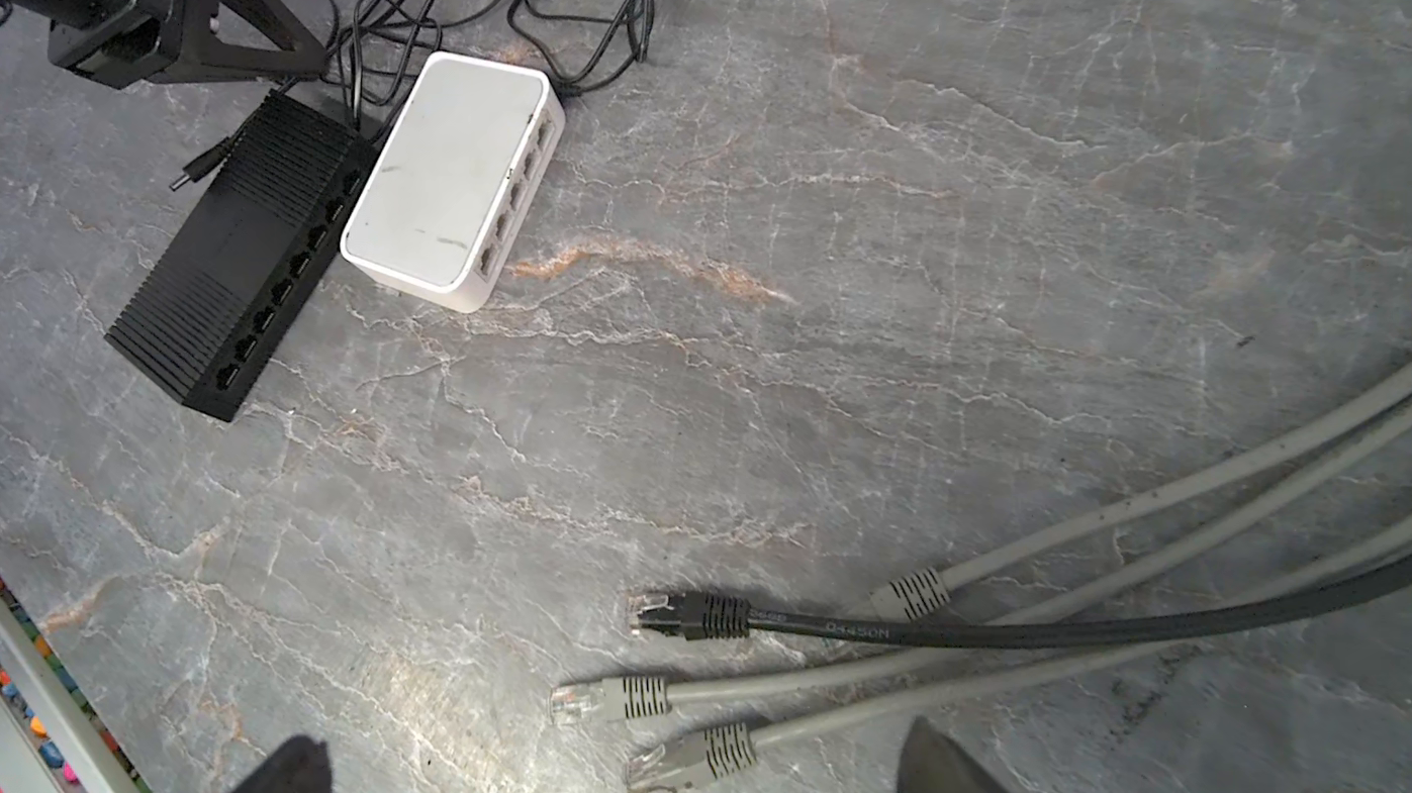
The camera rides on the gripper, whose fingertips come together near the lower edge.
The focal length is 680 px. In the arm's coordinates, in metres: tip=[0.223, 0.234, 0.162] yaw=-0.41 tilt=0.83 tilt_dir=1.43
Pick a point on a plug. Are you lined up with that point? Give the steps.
Plug: at (701, 617)
Spot straight below the gripper: (731, 690)
Offset right in the picture ≈ -0.008 m
Offset up in the picture ≈ 0.023 m
Picture right, in the arm's axes = (cos(yaw), sin(yaw)) = (cos(-0.41), sin(-0.41)) = (0.917, -0.399)
Picture up, in the arm's axes = (-sin(yaw), cos(yaw)) = (0.399, 0.917)
Move = offset right · picture right + offset up · picture up = -0.008 · (0.917, -0.399) + 0.023 · (0.399, 0.917) = (0.002, 0.024) m
Target = tip + move = (0.223, 0.234) + (0.002, 0.024) = (0.225, 0.258) m
Distance to move = √(0.002² + 0.024²) = 0.024 m
Lined up (within 0.02 m)? 0.024 ≥ 0.02, so no
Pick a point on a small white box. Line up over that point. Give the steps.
Small white box: at (473, 137)
Spot straight below the gripper: (731, 690)
Offset right in the picture ≈ -0.097 m
Offset up in the picture ≈ 0.213 m
Picture right, in the arm's axes = (cos(yaw), sin(yaw)) = (cos(-0.41), sin(-0.41)) = (0.917, -0.399)
Picture up, in the arm's axes = (-sin(yaw), cos(yaw)) = (0.399, 0.917)
Move = offset right · picture right + offset up · picture up = -0.097 · (0.917, -0.399) + 0.213 · (0.399, 0.917) = (-0.004, 0.234) m
Target = tip + move = (0.223, 0.234) + (-0.004, 0.234) = (0.219, 0.468) m
Distance to move = √((-0.004)² + 0.234²) = 0.234 m
Lined up already (within 0.02 m)? 0.234 ≥ 0.02, so no
